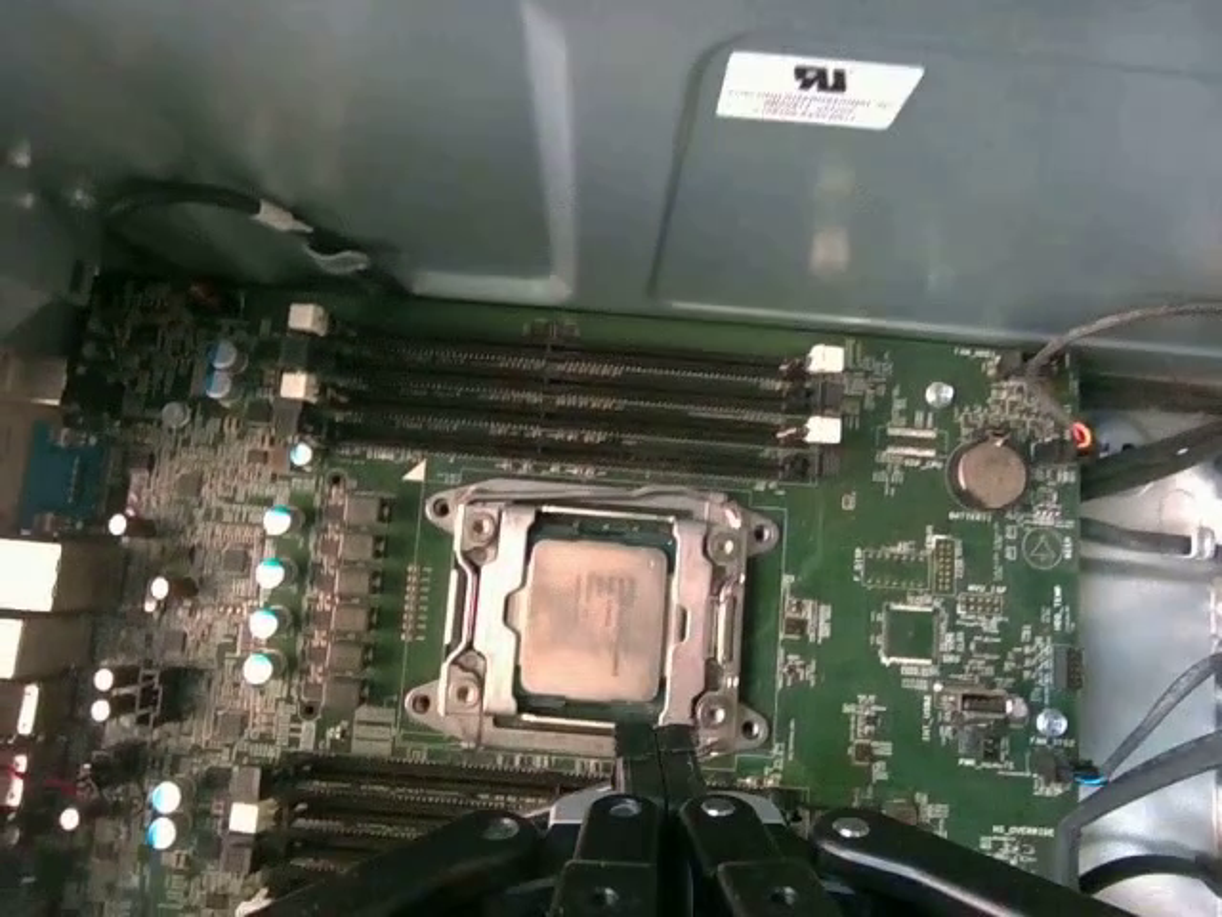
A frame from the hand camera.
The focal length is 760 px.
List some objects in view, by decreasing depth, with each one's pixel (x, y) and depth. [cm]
- black cable: [1137, 467]; 23.6 cm
- black cable: [1093, 530]; 23.6 cm
- black RAM slot: [361, 342]; 22.6 cm
- green motherboard: [405, 566]; 21.9 cm
- cylindrical capacitor: [224, 354]; 21.8 cm
- black cable: [1106, 875]; 21.7 cm
- cylindrical capacitor: [218, 384]; 21.6 cm
- black cable: [1037, 362]; 21.1 cm
- cylindrical capacitor: [277, 520]; 21.1 cm
- cylindrical capacitor: [272, 574]; 20.9 cm
- black cable: [333, 253]; 20.9 cm
- cylindrical capacitor: [264, 623]; 20.8 cm
- cylindrical capacitor: [125, 675]; 20.7 cm
- cylindrical capacitor: [123, 524]; 20.7 cm
- cylindrical capacitor: [260, 667]; 20.6 cm
- cylindrical capacitor: [163, 587]; 20.5 cm
- cylindrical capacitor: [168, 797]; 20.2 cm
- cylindrical capacitor: [165, 831]; 20.1 cm
- black cable: [1190, 759]; 17.3 cm
- black cable: [1209, 667]; 17.1 cm

